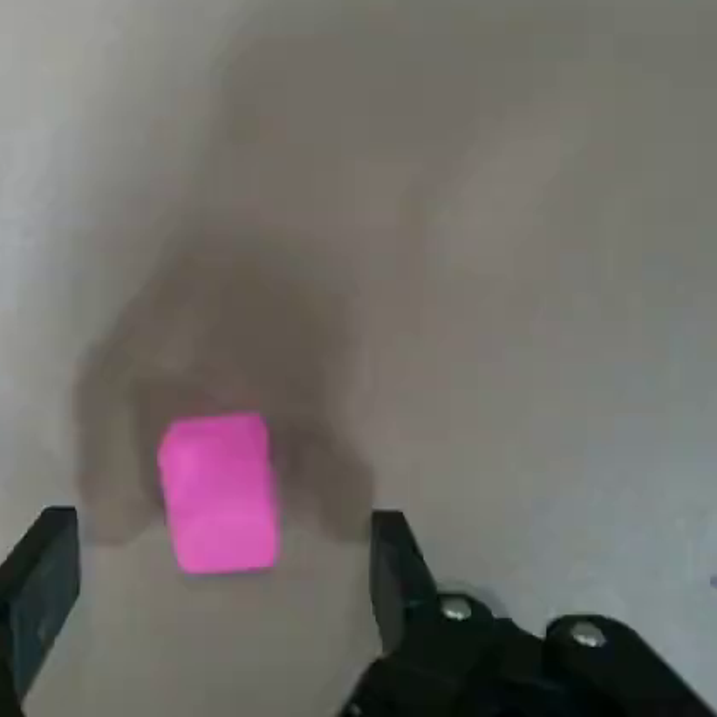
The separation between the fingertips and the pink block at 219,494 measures 19 millimeters.
